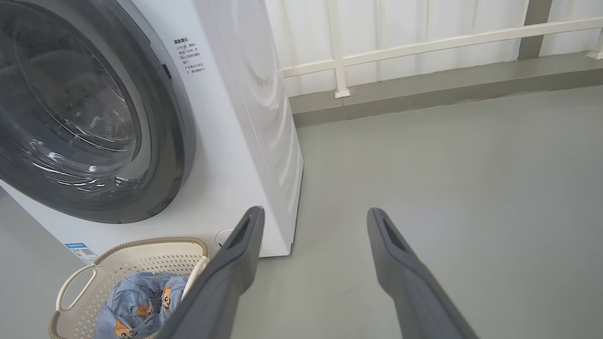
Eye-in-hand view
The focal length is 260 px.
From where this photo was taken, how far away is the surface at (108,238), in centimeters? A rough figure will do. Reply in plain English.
The camera is separated from the surface at (108,238) by 62 centimeters.
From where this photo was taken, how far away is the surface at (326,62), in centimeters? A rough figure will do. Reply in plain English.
The camera is separated from the surface at (326,62) by 114 centimeters.
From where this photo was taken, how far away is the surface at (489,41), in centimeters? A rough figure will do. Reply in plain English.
The camera is separated from the surface at (489,41) by 103 centimeters.
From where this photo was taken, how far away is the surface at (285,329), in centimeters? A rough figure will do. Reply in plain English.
The camera is separated from the surface at (285,329) by 49 centimeters.
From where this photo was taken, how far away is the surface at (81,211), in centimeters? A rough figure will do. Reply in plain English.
The camera is separated from the surface at (81,211) by 52 centimeters.
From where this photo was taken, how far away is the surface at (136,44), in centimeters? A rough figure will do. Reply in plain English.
The camera is separated from the surface at (136,44) by 32 centimeters.
